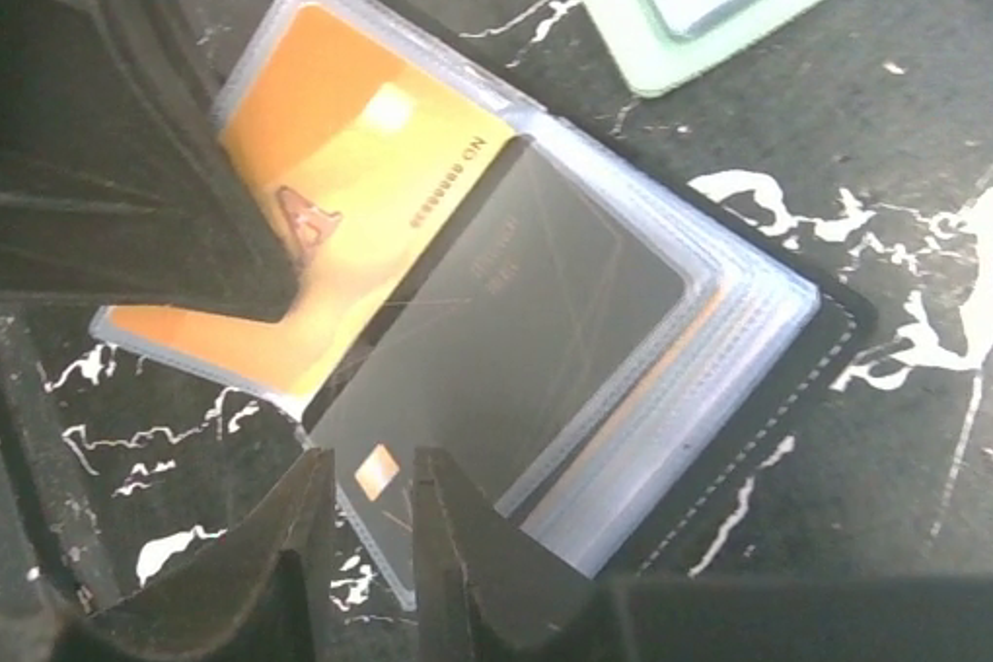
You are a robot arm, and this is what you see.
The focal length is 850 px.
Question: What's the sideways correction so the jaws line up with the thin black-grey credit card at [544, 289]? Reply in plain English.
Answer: In the left-right direction, the thin black-grey credit card at [544, 289] is displaced from the claw by 0.034 m right.

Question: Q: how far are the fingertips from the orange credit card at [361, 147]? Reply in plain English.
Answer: The distance separating the orange credit card at [361, 147] from the fingertips is 0.066 m.

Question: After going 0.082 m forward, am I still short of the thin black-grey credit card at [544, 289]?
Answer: no

